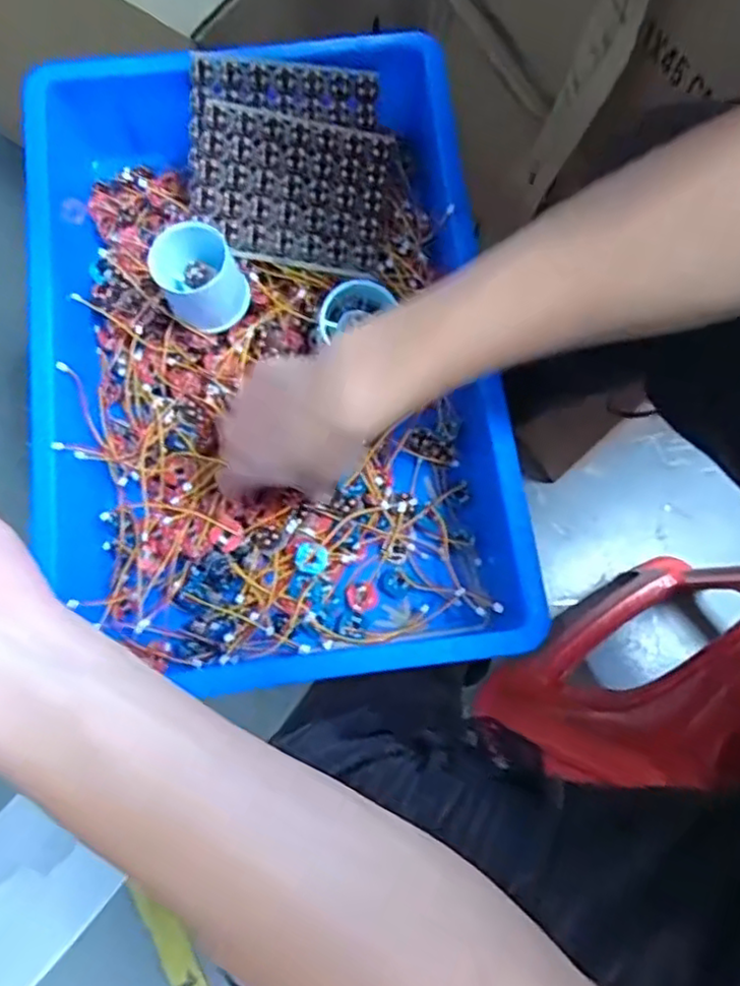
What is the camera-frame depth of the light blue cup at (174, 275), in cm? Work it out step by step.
Opposite edges: (169, 226), (227, 330)
Actual size across the line of sight ≈ 8.1 cm
Apparent size = sqrt((227 - 169)^2 + (330 - 226)^2) = 119 px
Focal length ≈ 670 px
Depth = focal length * actual size / apparent size = 670 * 8.1 / 119 = 45.6 cm
